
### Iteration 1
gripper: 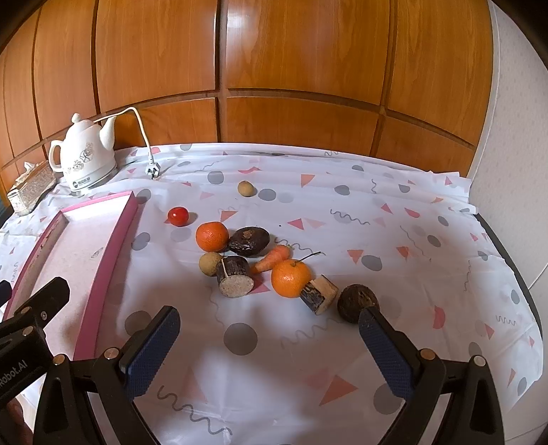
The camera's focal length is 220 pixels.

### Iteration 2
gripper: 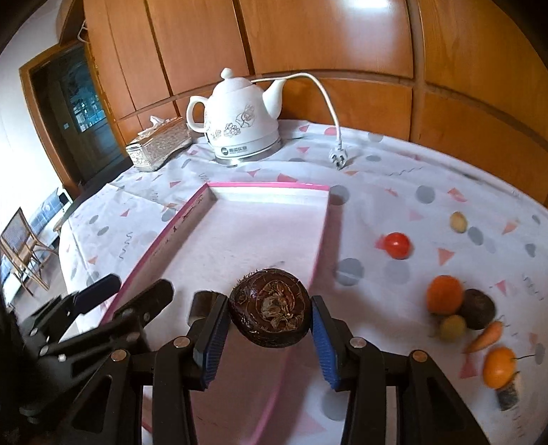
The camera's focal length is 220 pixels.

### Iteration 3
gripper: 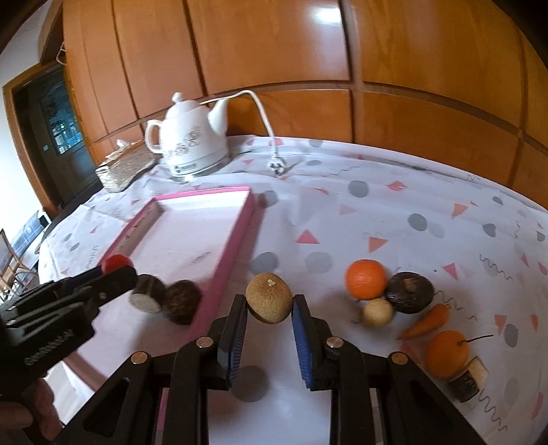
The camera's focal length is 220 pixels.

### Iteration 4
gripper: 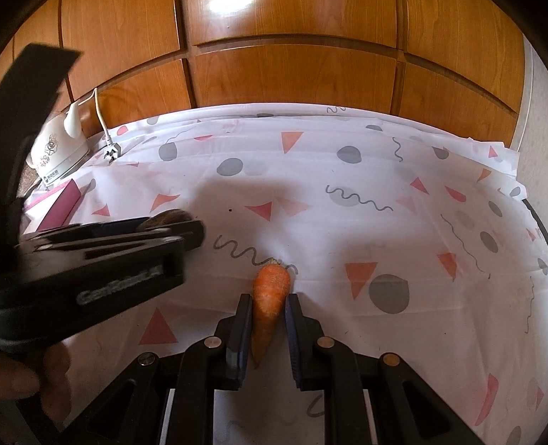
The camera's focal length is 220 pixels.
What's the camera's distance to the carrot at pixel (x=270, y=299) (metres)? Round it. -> It's about 0.11 m away.
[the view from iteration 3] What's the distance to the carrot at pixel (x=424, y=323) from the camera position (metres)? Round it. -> Depth: 0.14 m.
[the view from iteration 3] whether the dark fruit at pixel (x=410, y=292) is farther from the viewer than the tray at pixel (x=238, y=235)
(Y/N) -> N.
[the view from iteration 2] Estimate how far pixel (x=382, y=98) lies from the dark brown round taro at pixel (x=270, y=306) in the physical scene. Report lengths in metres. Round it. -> I'd say 0.43 m.
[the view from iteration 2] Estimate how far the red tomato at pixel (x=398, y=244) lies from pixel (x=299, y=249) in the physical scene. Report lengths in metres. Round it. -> About 0.10 m, straight-line.
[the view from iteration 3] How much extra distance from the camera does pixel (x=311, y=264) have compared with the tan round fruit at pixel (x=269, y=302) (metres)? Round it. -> 0.11 m behind.
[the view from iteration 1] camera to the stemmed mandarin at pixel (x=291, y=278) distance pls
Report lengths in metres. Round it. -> I'd estimate 0.20 m.
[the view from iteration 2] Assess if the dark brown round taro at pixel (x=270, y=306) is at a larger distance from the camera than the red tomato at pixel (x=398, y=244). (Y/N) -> N.
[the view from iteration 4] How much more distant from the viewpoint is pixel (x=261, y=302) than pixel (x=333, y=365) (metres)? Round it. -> Just about 0.05 m.
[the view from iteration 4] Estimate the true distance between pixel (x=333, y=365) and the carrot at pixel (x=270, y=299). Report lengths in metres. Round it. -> About 0.06 m, straight-line.
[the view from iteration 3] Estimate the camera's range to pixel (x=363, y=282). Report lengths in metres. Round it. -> It's 0.17 m away.
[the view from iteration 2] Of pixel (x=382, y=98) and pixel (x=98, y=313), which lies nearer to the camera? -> Pixel (x=98, y=313).
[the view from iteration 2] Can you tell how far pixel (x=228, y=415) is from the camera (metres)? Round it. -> 0.11 m.
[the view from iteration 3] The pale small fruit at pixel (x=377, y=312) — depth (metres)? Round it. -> I'd say 0.15 m.
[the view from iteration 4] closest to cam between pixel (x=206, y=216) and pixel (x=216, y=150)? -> Pixel (x=206, y=216).
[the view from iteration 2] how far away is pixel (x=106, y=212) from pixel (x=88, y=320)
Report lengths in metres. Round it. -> The distance is about 0.31 m.
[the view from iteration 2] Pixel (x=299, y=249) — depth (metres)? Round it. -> Around 0.23 m.
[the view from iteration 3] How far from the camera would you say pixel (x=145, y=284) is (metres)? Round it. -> Maybe 0.17 m.
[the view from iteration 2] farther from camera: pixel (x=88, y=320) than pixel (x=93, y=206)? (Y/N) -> N.
